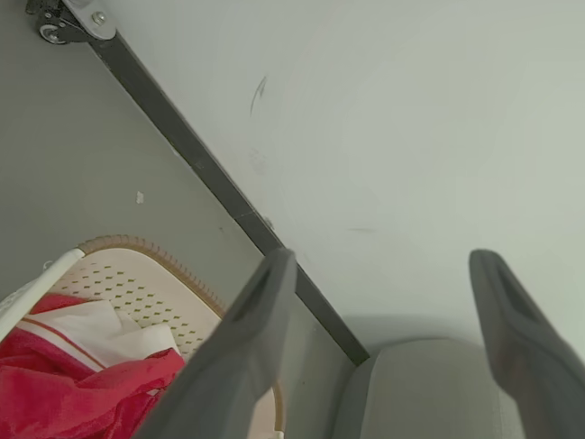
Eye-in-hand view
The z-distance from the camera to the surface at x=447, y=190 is 63 cm.
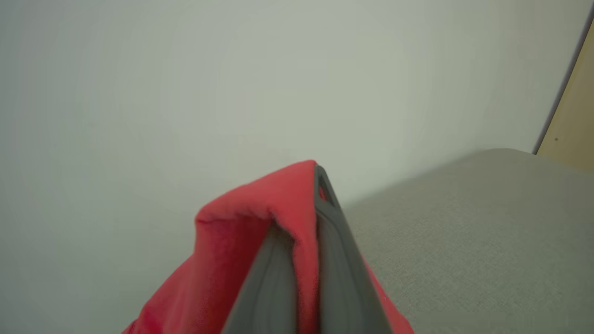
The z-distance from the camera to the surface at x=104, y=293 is 40 cm.
